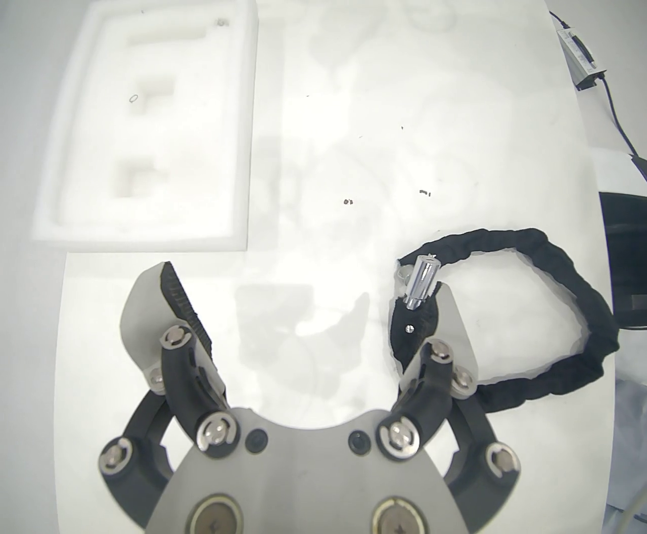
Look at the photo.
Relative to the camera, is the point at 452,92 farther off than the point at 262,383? Yes
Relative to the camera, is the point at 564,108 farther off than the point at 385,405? Yes
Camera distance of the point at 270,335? 23.6 cm
